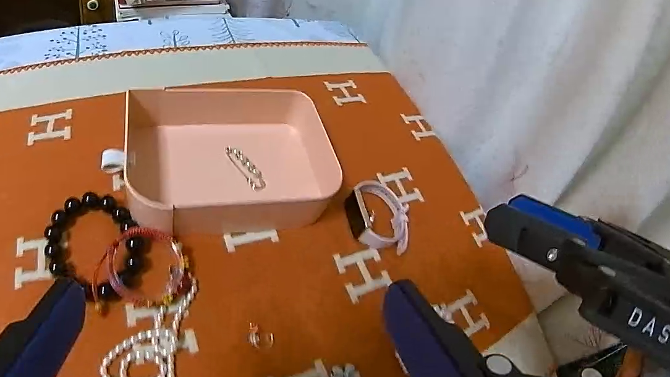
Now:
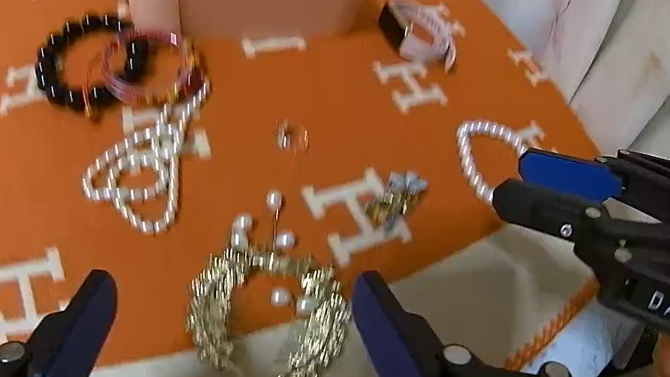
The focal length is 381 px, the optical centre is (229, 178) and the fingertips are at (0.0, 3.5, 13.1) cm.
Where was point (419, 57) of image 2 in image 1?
[374, 245]
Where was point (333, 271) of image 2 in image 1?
out of view
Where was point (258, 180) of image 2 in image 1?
[233, 372]
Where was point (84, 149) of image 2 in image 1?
[96, 337]
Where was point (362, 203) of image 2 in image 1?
out of view
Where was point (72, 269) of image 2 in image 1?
out of view
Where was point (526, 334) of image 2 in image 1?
out of view
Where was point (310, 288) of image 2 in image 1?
out of view
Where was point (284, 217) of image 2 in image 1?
out of view
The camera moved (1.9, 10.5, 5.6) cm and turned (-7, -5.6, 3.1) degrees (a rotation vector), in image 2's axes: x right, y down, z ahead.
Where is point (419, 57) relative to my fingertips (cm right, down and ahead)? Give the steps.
Match in image 1: (374, 245)
Lens distortion: too large to triangulate
Depth by eye ≈ 25.3 cm
Right of the camera ≈ 14.4 cm
Down from the camera ≈ -9.2 cm
From the fingertips = (right, down, depth) - fingertips = (14.4, -9.2, 25.3) - (0.0, 3.5, 13.1) = (14.4, -12.7, 12.2) cm
Would the fingertips close on that exact spot? no
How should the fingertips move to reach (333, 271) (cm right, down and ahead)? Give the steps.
Match in image 1: out of view, so can't triangulate
Depth by eye ≈ 17.6 cm
Right of the camera ≈ 5.0 cm
Down from the camera ≈ 4.5 cm
From the fingertips = (right, down, depth) - fingertips = (5.0, 4.5, 17.6) - (0.0, 3.5, 13.1) = (5.0, 1.0, 4.5) cm
Would the fingertips close on that exact spot? no
